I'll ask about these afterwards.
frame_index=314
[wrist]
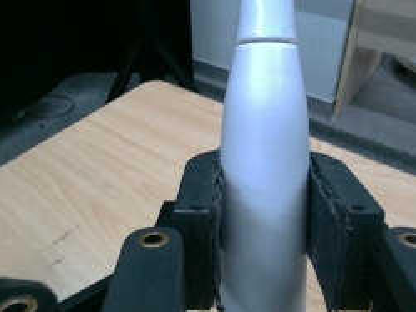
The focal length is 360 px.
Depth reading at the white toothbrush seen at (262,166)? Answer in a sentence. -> It's roughly 8.7 cm from the lens.
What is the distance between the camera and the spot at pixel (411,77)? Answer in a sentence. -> I'd say 164.5 cm.
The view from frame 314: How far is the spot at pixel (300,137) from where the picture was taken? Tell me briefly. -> Approximately 8.9 cm.
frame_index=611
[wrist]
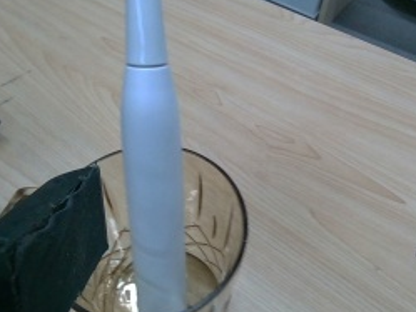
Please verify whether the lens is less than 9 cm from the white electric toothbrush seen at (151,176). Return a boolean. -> False
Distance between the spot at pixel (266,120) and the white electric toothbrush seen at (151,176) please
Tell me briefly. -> Close to 19.3 cm.
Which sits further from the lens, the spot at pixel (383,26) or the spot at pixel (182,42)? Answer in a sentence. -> The spot at pixel (383,26) lies farther out.
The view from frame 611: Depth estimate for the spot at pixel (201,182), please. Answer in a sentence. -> The depth is 17.2 cm.
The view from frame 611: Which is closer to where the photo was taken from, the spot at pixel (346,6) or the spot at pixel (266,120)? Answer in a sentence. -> The spot at pixel (266,120) is nearer.
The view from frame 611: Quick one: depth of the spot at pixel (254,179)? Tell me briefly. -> 27.7 cm.
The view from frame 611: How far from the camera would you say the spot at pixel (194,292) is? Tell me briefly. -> Close to 20.9 cm.
